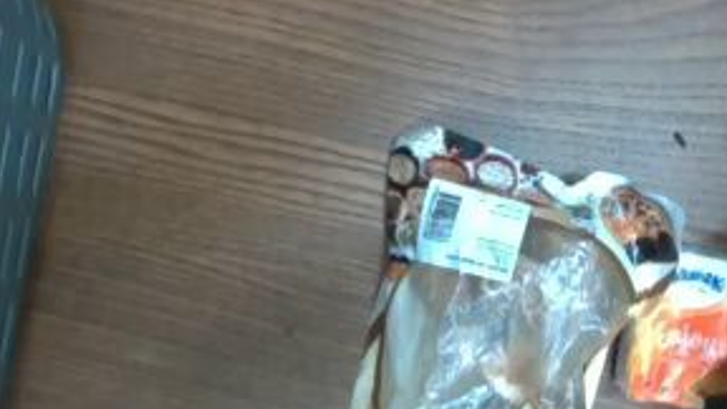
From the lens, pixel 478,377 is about 36.9 cm away.
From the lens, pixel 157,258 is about 40.9 cm away.
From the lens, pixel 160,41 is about 41.0 cm away.
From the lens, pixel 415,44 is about 40.6 cm away.
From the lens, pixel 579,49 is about 40.4 cm away.
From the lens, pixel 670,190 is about 40.2 cm away.
